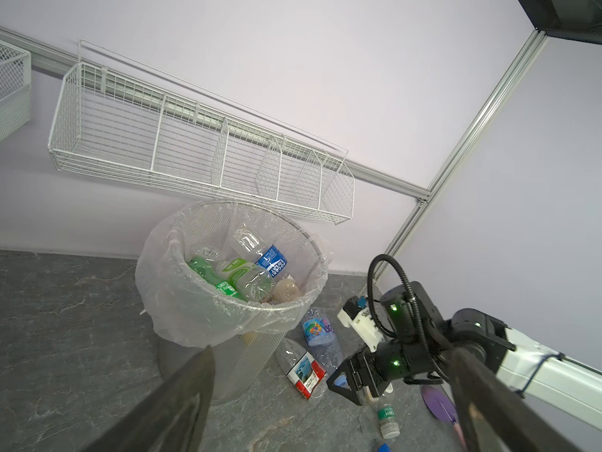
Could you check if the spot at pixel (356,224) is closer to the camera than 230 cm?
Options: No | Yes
Yes

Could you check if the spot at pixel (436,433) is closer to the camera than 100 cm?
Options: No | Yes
Yes

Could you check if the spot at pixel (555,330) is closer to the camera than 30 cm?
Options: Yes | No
No

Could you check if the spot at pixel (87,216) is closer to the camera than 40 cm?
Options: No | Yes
No

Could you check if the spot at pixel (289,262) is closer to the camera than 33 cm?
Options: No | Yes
No

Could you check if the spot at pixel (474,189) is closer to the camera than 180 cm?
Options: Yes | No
Yes

